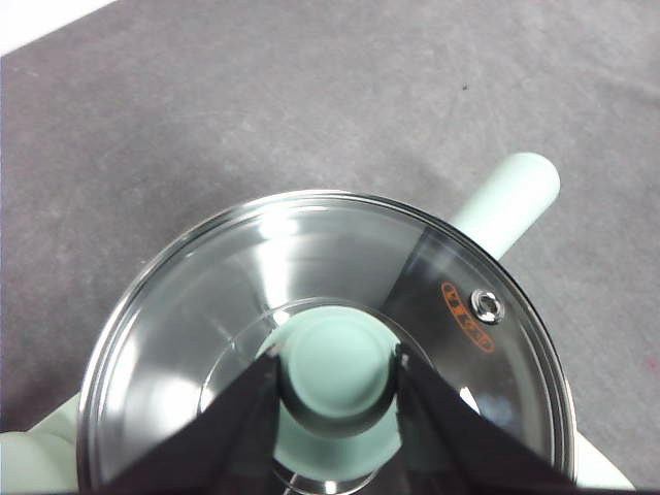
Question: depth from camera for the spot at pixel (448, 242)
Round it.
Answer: 18 cm

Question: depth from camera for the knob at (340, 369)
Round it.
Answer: 11 cm

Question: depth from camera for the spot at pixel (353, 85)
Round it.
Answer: 40 cm

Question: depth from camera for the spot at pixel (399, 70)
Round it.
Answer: 42 cm

